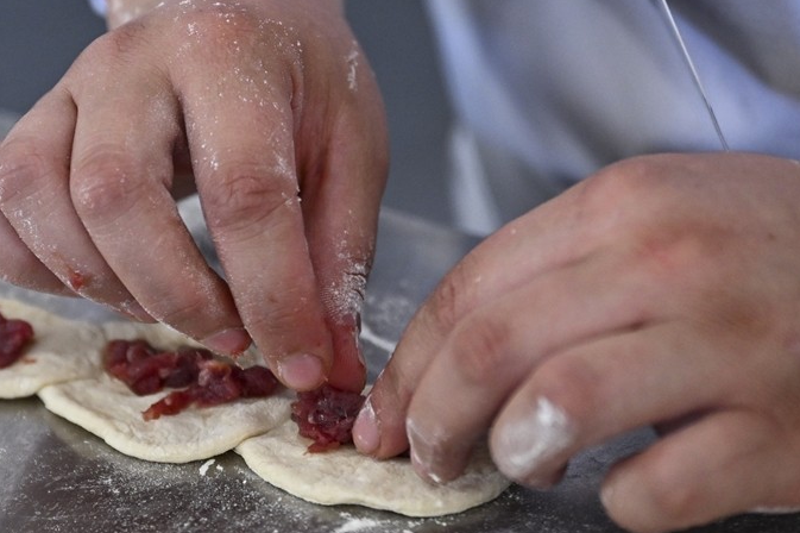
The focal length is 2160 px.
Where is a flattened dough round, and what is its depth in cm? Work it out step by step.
Location: (365, 477)
Edges: (234, 449), (505, 489)
Span in pixels = √((505 - 234)² + (489 - 449)²) = 274 px
Physical span ≈ 6.8 cm
Depth = focal length · physical span / span in pixels = 2160 · 6.8 / 274 = 53.6 cm
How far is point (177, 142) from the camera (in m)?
0.553
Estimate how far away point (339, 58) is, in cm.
57.6
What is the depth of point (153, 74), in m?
0.548
